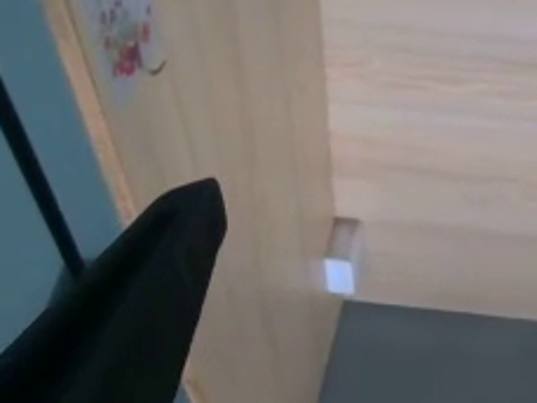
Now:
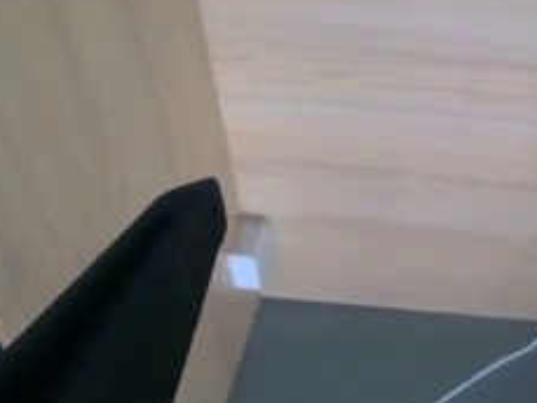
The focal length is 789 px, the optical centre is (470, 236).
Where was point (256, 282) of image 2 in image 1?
[351, 286]
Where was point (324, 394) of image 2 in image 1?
[414, 400]
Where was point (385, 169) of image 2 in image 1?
[489, 176]
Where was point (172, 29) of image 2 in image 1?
[304, 34]
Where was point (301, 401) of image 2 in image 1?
out of view
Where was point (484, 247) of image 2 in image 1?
out of view
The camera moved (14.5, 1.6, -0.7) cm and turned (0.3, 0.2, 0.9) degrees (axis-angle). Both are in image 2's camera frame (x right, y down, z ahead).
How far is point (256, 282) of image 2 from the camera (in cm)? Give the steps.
Match in image 1: (351, 286)
Lens distortion: small
With the camera's turn undone = (351, 286) rotated by (-0.3, -0.2, -0.9) degrees = (349, 292)
Disparity in x = 349 - 256 = 93 px
Pixels from centre = 349 - 470 = -121 px
Depth = (focal length × move right - pixels from centre × move ahead) / disparity = (789 × 14.5 - (-121) × (-0.7)) / 93 = (11440.5 - 84.7) / 93 = 11355.8 / 93 = 122.1 cm
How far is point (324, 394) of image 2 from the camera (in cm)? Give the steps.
Match in image 1: (414, 400)
Lens distortion: small
With the camera's turn undone = (414, 400) rotated by (-0.3, -0.2, -0.9) degrees = (414, 405)
Disparity in x = 414 - 324 = 90 px
Pixels from centre = 414 - 470 = -56 px
Depth = (focal length × move right - pixels from centre × move ahead) / disparity = (789 × 14.5 - (-56) × (-0.7)) / 90 = (11440.5 - 39.2) / 90 = 11401.3 / 90 = 126.7 cm
